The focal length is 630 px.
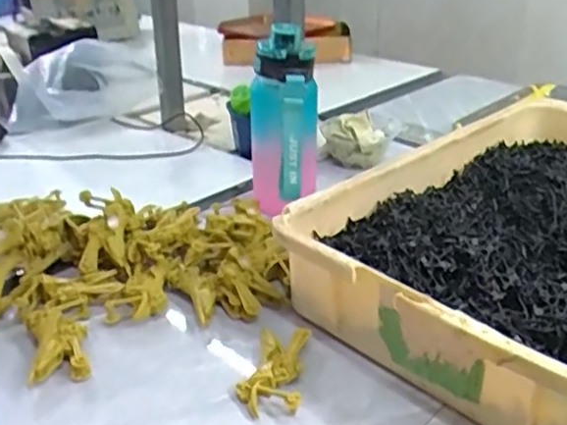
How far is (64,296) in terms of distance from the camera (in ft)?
1.961

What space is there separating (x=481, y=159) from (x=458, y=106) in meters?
0.400

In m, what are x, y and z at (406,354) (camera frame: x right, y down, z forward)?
(0.099, 0.114, 0.505)

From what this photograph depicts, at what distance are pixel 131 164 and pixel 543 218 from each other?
0.586m

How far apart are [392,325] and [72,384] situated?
0.880 ft

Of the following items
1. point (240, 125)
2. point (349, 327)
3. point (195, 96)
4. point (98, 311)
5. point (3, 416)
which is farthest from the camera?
point (195, 96)

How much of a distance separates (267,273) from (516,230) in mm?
253

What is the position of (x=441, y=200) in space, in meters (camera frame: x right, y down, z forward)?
(0.170, -0.013, 0.675)

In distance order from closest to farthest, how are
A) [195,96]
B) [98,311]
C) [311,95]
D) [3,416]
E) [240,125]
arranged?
[3,416] < [98,311] < [311,95] < [240,125] < [195,96]

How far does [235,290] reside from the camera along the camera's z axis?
23.74 inches

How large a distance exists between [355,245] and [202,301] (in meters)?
0.153

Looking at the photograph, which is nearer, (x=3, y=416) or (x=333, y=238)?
(x=3, y=416)

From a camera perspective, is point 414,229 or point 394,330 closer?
point 394,330

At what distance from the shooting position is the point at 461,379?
0.472m

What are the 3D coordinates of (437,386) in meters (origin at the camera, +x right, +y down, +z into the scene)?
(0.120, 0.135, 0.491)

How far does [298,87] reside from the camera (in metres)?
0.700

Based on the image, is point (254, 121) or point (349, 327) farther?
point (254, 121)

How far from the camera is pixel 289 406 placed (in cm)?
48.8

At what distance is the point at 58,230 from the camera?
668mm

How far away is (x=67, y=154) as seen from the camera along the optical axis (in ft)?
3.167

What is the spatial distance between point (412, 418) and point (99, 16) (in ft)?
5.161

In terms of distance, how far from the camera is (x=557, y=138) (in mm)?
835

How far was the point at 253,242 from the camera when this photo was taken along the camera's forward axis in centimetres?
66.4
